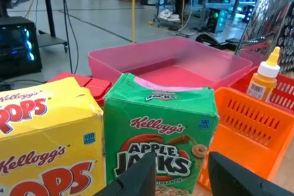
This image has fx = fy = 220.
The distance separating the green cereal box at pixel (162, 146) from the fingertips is 0.039 meters.
